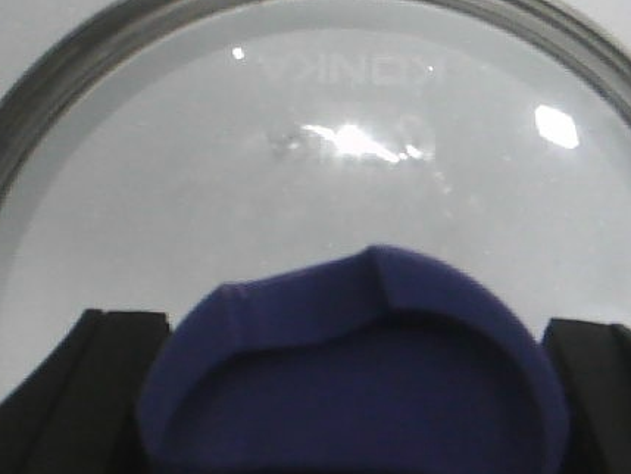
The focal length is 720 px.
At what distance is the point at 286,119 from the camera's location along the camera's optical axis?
160mm

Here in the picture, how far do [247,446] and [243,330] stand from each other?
0.041 ft

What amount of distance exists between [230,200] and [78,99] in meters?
0.038

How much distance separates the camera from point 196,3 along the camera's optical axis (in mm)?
153

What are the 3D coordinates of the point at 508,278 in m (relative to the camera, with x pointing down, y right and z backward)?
(0.010, 0.044, -0.164)

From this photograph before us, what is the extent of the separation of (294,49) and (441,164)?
42 mm

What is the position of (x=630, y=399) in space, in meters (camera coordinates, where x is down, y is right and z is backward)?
(0.020, 0.039, -0.090)

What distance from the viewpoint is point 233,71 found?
0.156m

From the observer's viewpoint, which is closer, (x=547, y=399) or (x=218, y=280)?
(x=547, y=399)

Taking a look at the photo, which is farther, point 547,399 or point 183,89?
point 183,89

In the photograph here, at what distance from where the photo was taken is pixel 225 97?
6.18 inches

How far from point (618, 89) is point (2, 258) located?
14.0 centimetres

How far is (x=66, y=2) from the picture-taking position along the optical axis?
15.9cm

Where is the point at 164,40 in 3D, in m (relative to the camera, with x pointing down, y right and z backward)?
(-0.042, -0.032, -0.154)

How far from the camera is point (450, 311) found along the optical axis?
82mm

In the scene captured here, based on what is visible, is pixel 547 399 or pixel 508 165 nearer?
pixel 547 399

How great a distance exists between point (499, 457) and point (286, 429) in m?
0.024

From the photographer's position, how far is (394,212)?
16.3 centimetres

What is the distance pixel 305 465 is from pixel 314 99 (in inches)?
3.81

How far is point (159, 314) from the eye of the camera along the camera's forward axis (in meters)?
0.104

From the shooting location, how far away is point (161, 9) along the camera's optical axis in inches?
6.03
